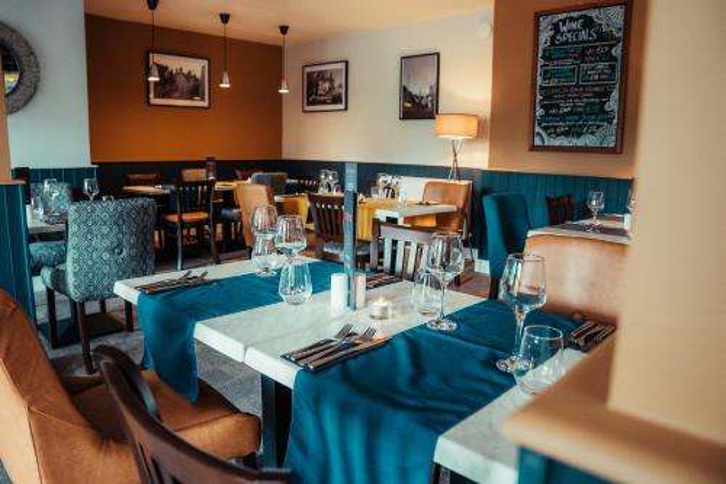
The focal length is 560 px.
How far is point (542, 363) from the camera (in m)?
1.158
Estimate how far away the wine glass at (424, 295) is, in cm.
168.6
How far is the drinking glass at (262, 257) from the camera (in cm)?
216.0
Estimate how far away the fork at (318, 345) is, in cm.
138.7
